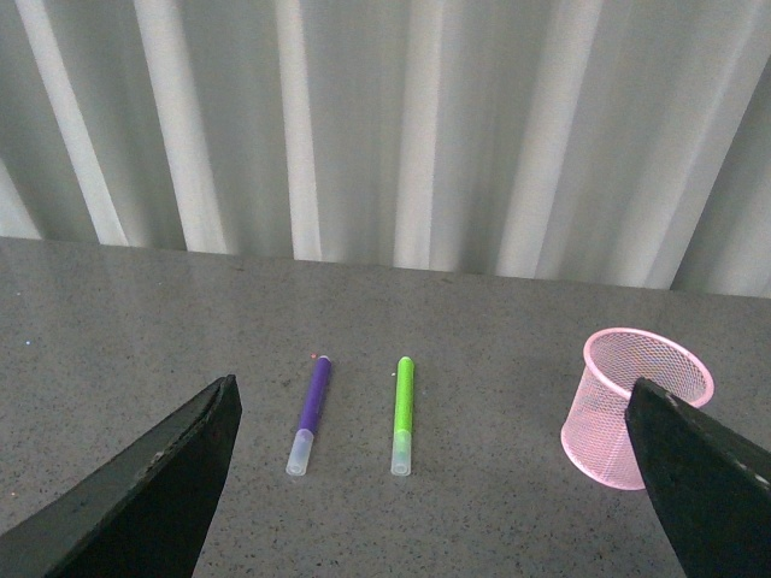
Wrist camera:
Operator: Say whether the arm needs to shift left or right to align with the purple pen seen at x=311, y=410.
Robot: left
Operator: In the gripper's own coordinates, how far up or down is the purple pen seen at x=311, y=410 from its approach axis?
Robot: down 23.2 cm
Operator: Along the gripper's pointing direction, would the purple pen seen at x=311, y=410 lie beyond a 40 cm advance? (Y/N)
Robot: N
